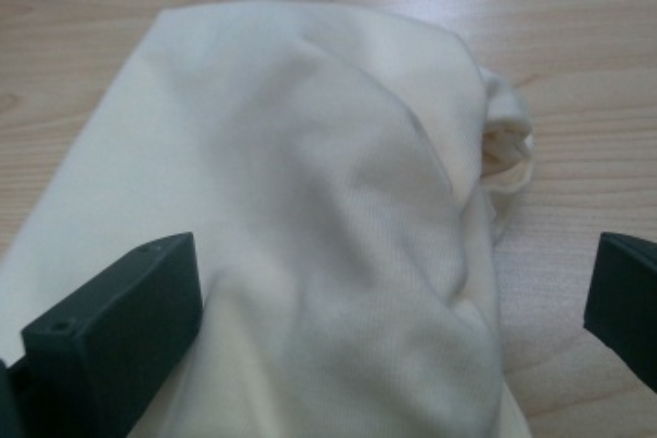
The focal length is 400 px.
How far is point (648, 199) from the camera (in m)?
0.140
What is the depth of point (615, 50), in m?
0.171
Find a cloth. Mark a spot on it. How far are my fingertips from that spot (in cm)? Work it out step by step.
Where the fingertips would meet: pixel (390, 241), depth ≈ 11.2 cm
Cloth: pixel (303, 132), depth ≈ 8.5 cm
Ahead = object depth − fingertip depth = 8.5 − 11.2 = -2.7 cm
Right of the fingertips ≈ -2.1 cm
Down from the fingertips ≈ -2.5 cm
Distance = √(ahead² + right² + down²) = √((-2.7)² + (-2.1)² + (-2.5)²) = 4.2 cm
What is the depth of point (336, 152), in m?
0.075
